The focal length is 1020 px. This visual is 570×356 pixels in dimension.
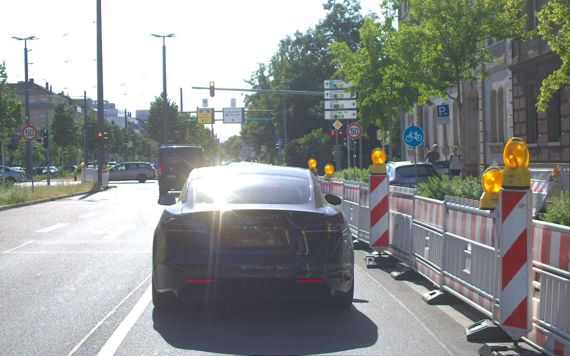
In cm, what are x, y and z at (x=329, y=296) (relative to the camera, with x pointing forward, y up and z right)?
(905, -108, 42)

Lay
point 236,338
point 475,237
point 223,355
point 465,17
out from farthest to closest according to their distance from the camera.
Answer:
1. point 465,17
2. point 475,237
3. point 236,338
4. point 223,355

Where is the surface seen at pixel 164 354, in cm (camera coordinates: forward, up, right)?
(796, -140, -93)

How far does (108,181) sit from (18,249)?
36.5 m

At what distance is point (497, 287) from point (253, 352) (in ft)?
7.37

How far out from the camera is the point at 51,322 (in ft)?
30.8

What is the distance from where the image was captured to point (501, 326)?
8.43 m

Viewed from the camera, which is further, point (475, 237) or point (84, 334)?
point (475, 237)

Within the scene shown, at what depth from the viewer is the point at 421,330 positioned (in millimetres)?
9013

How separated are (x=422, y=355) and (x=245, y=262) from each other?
6.19 feet

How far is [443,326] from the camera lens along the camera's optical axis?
9365 millimetres

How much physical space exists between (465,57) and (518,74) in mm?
10176

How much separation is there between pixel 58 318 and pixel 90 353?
5.45ft

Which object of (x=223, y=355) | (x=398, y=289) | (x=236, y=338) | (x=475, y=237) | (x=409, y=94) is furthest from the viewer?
(x=409, y=94)

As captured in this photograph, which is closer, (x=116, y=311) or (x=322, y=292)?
(x=322, y=292)

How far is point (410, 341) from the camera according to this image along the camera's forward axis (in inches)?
331

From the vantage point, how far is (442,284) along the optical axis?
11078 mm

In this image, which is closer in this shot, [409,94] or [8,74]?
[409,94]

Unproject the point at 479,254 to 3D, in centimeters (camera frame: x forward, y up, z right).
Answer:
(949, -75, 183)

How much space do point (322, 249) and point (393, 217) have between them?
5.66 m

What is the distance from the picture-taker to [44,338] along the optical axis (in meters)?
8.51

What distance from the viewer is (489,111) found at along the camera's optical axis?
1571 inches

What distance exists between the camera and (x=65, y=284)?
39.9 feet
